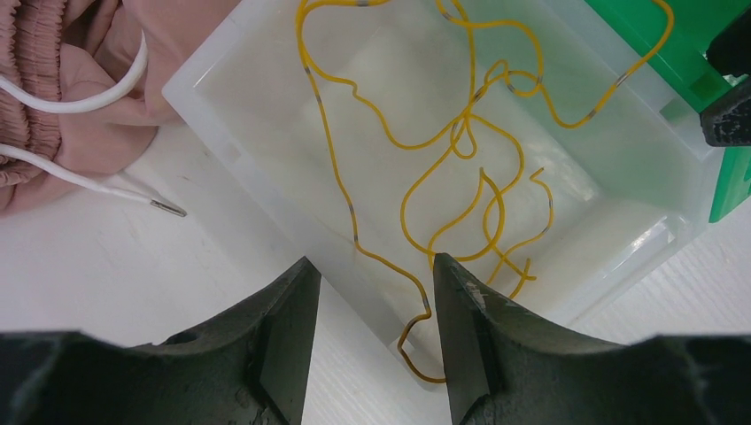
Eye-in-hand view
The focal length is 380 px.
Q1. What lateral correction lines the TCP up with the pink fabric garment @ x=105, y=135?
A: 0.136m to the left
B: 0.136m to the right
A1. A

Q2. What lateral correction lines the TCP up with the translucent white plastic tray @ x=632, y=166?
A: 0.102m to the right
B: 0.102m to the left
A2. A

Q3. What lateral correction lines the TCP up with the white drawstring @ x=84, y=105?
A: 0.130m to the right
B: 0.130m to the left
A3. B

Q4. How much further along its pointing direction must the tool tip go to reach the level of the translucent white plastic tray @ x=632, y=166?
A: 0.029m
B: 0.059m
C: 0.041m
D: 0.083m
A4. A

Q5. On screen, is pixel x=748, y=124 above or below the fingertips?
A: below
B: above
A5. B

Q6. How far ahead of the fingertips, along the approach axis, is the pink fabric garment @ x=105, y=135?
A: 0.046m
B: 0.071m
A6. B

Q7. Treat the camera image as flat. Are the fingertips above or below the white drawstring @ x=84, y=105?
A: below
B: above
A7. A

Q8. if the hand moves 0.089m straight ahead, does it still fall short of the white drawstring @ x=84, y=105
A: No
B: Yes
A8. A

